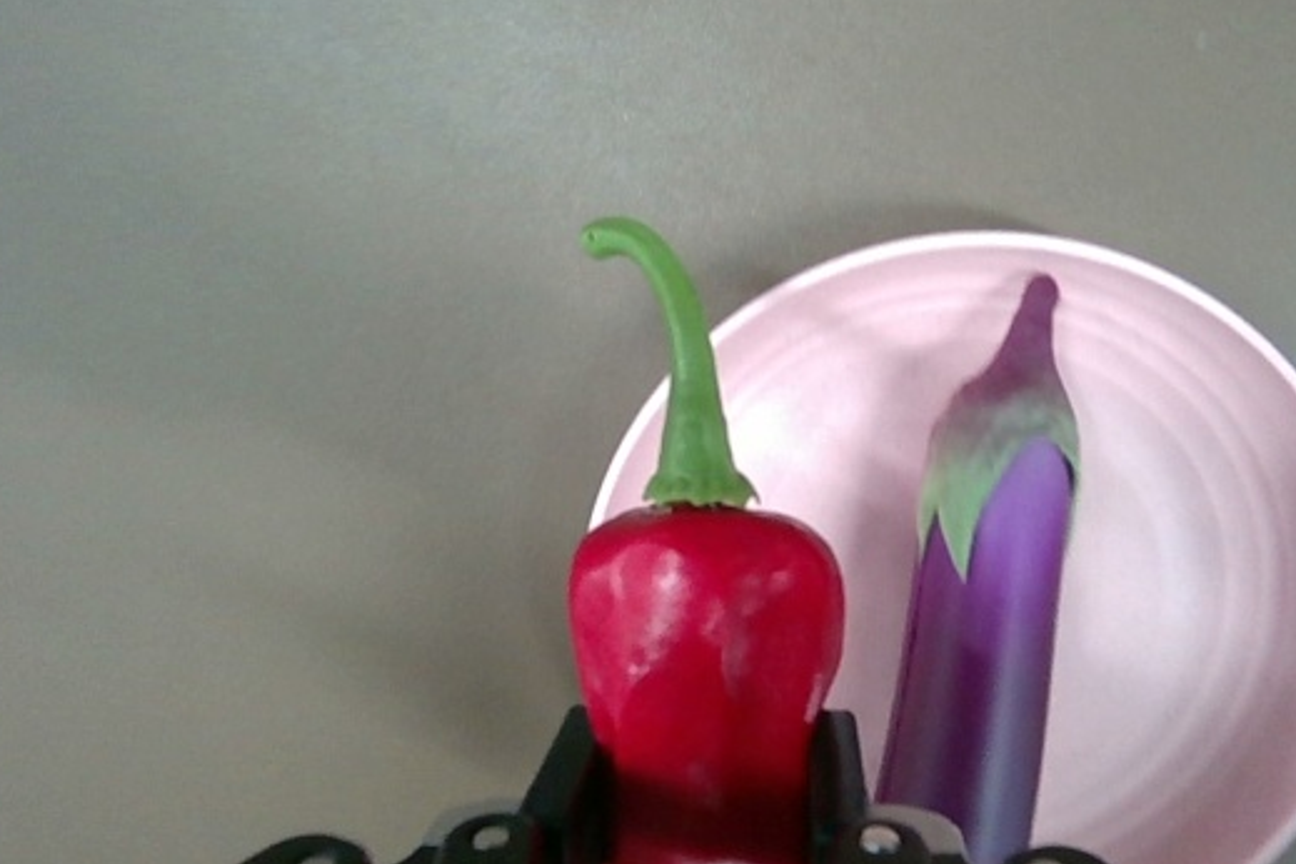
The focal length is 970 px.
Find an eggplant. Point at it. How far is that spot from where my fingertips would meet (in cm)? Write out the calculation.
Where the fingertips would meet: at (708, 801), depth ≈ 16.4 cm
Eggplant: at (1002, 598), depth ≈ 21.7 cm
Ahead = object depth − fingertip depth = 21.7 − 16.4 = 5.3 cm
Right of the fingertips ≈ 6.3 cm
Down from the fingertips ≈ -2.6 cm
Straight-line distance = √(ahead² + right² + down²) = √(5.3² + 6.3² + (-2.6)²) = 8.6 cm
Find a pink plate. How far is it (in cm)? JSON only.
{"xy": [1212, 573], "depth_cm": 25.2}
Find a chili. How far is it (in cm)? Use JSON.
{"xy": [705, 660], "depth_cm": 14.0}
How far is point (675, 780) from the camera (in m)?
0.14
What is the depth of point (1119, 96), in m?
0.24
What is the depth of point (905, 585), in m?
0.26
